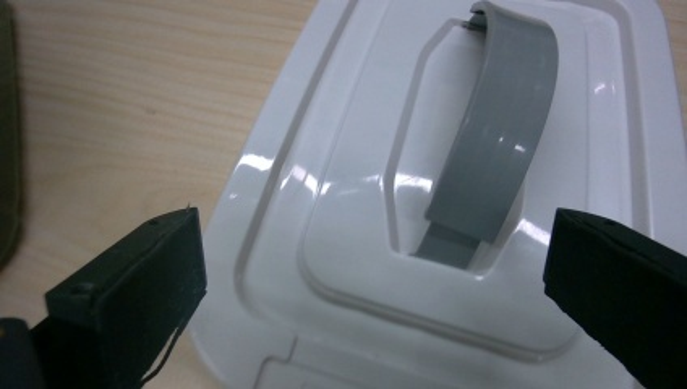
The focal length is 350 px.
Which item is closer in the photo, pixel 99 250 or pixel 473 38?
pixel 99 250

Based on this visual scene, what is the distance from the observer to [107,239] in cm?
14.3

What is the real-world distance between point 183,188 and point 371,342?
3.94 inches

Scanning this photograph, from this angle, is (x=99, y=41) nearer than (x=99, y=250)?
No

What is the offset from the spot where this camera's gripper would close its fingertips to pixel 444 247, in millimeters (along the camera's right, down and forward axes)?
(26, 11, 7)

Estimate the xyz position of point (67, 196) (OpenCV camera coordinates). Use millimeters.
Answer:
(-120, 1, 152)

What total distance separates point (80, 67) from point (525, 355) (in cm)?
24.3

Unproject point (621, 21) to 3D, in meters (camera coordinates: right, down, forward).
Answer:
(0.142, -0.088, 0.179)

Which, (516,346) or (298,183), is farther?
(298,183)

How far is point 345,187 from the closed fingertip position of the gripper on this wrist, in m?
0.031

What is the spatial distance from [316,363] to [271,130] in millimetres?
91

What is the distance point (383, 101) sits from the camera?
16.2 centimetres

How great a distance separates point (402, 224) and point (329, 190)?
0.032 meters

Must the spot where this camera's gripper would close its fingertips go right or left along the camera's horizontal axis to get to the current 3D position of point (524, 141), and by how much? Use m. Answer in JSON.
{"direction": "right", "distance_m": 0.046}

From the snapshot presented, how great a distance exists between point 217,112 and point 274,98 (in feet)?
0.105

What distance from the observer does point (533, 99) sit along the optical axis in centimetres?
10.8

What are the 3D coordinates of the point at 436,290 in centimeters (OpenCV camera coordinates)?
(3.1, 3.2, 11.7)

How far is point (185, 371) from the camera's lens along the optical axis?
0.396 feet

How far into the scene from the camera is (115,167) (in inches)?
6.19

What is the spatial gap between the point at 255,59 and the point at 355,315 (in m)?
0.138

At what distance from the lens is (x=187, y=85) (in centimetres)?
17.7

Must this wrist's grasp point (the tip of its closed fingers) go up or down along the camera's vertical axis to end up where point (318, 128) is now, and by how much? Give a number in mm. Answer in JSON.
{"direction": "up", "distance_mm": 35}

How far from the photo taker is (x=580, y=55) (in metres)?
0.172

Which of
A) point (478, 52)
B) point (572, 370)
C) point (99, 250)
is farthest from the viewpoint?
point (478, 52)

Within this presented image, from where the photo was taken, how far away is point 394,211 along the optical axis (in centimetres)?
13.4

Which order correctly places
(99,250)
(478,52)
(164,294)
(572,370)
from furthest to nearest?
(478,52) → (99,250) → (572,370) → (164,294)

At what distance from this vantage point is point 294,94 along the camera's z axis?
0.518 ft
